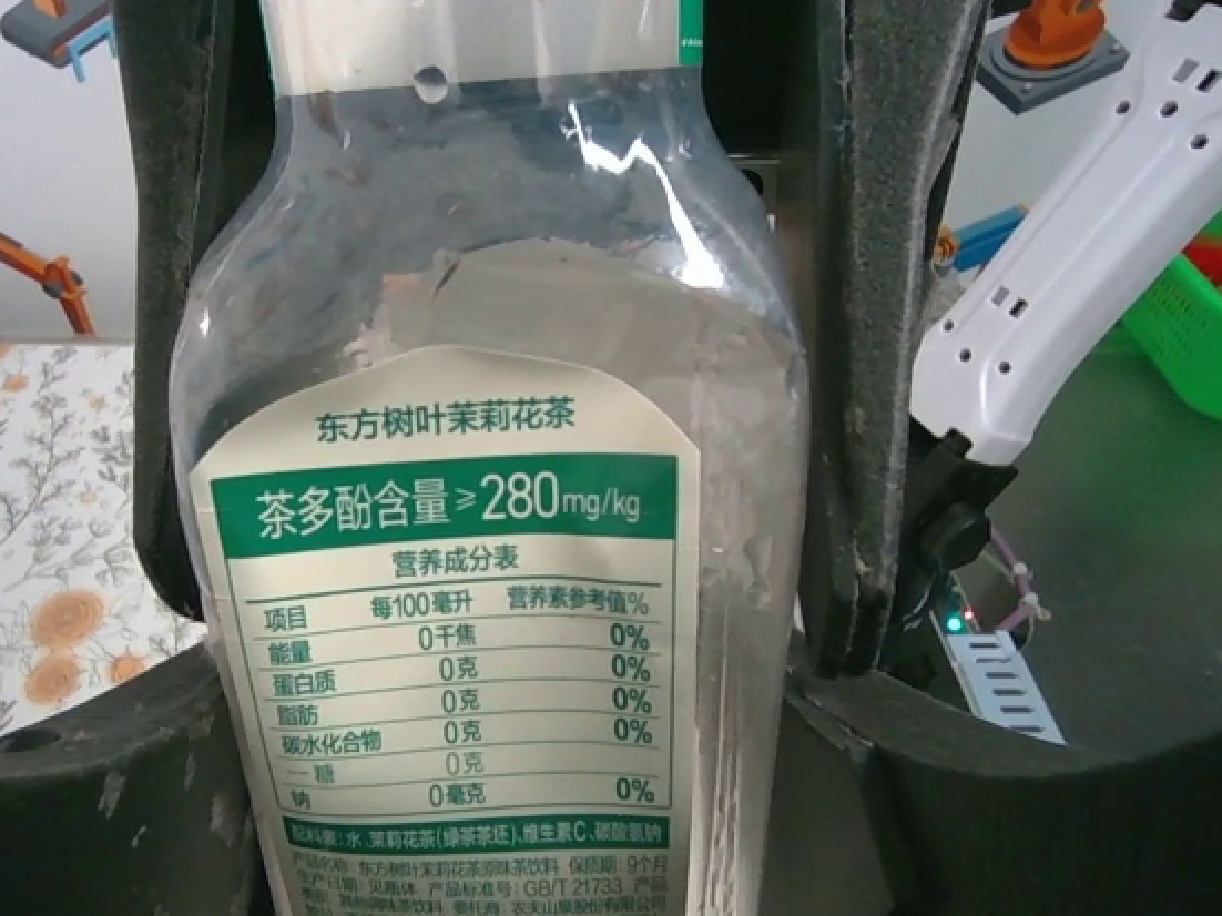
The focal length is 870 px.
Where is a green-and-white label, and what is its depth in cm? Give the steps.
Pixel: (449, 533)
Endpoints: (229, 674), (693, 674)
Size in the image = 693 − 229 = 464 px
Actual size ≈ 4.2 cm
Depth = focal length × actual size / size in the image = 870 × 4.2 / 464 = 7.9 cm
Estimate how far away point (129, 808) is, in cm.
6.1
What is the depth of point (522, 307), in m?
0.069
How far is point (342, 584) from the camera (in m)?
0.075
